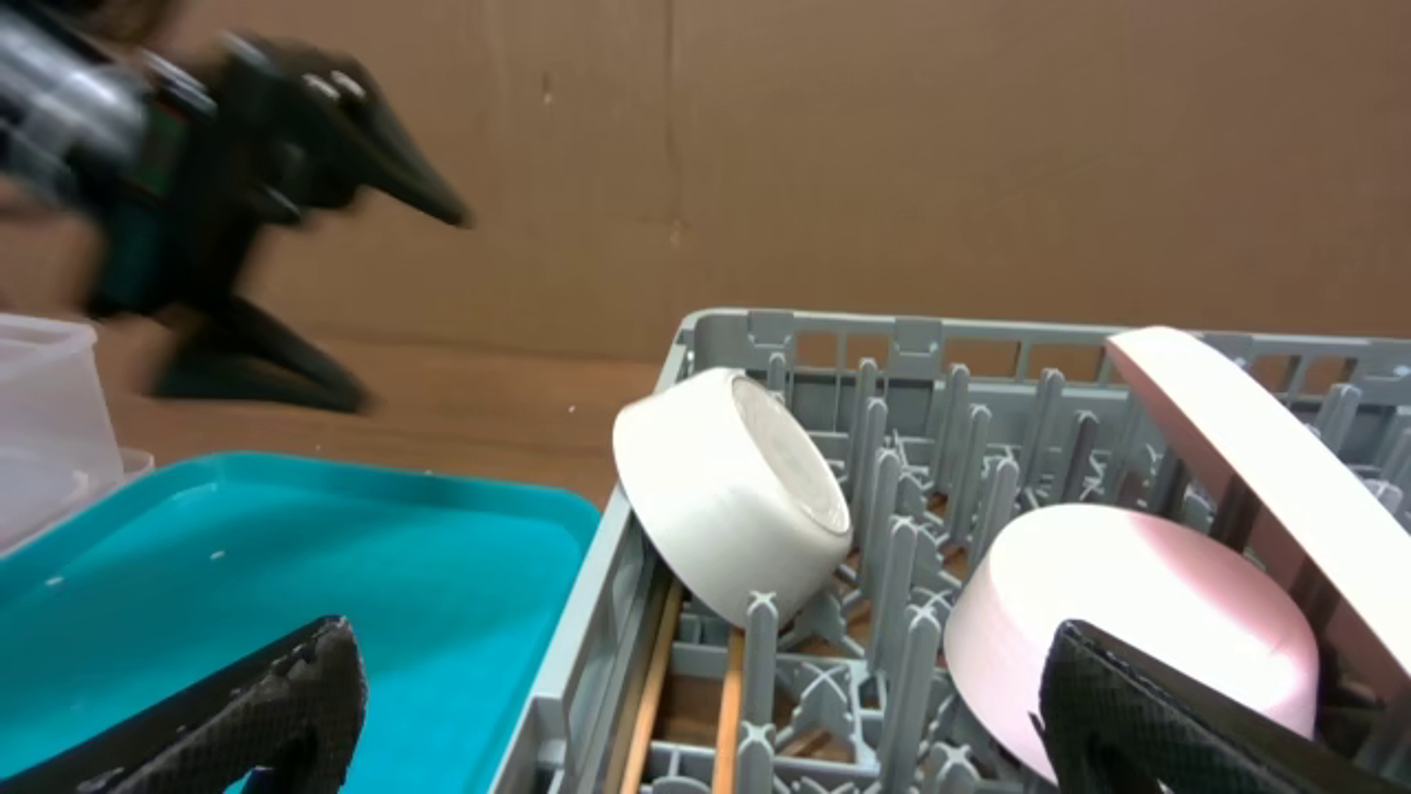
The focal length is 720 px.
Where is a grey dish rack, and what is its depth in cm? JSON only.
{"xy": [966, 433], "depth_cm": 40.5}
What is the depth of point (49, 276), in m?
0.771
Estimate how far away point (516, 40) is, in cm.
55.7
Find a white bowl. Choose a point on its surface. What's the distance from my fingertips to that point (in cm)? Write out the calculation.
Where the fingertips would meet: pixel (697, 657), depth ≈ 9.5 cm
White bowl: pixel (733, 488), depth ≈ 26.7 cm
Forward = object depth - fingertip depth = 26.7 - 9.5 = 17.2 cm
Right of the fingertips ≈ 1.3 cm
Down from the fingertips ≈ 0.0 cm
Straight-line distance = sqrt(forward^2 + right^2 + down^2) = sqrt(17.2^2 + 1.3^2 + 0.0^2) = 17.2 cm
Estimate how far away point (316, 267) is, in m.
0.681
